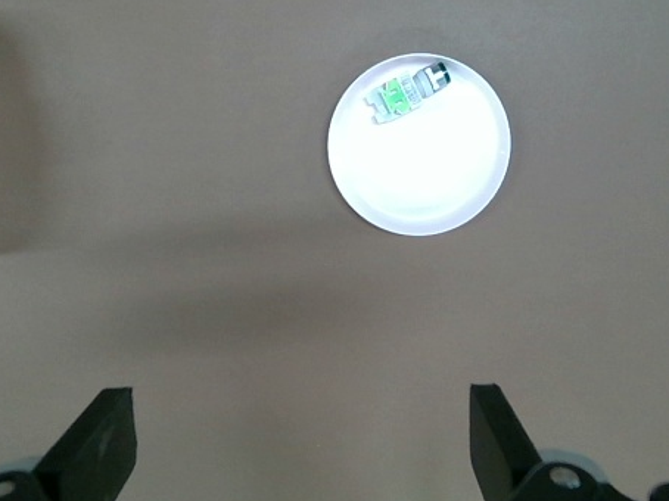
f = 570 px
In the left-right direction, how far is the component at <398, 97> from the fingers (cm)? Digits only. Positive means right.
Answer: +7.3
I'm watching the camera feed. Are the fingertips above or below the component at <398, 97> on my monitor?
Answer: below
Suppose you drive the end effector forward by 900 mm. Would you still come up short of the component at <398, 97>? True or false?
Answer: false
